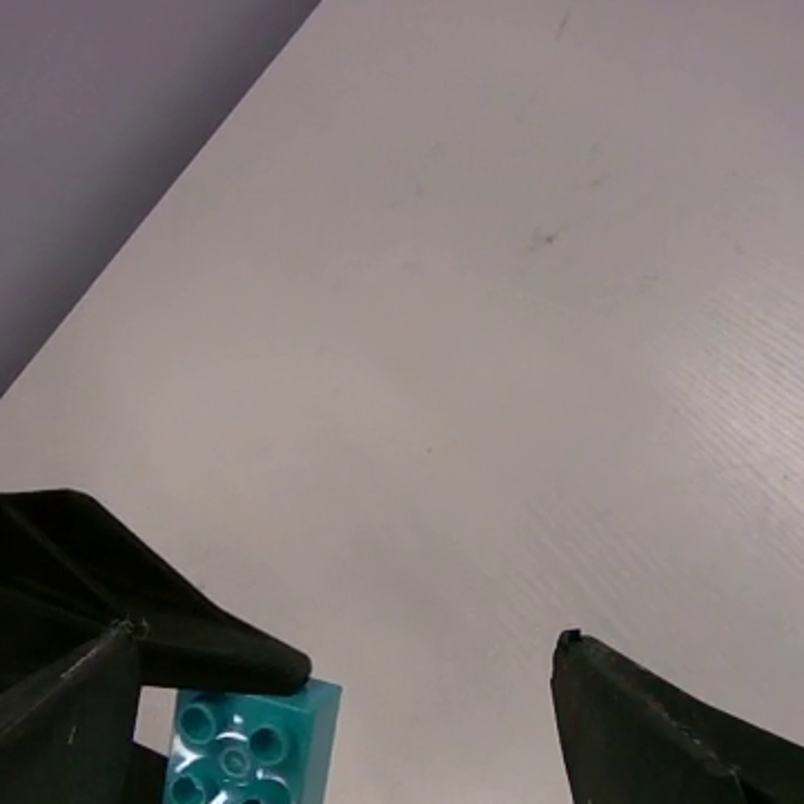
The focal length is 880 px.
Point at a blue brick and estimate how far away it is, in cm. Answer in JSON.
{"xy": [248, 760], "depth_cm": 18.3}
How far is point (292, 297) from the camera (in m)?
0.531
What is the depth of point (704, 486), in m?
0.368
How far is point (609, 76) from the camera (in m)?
0.452
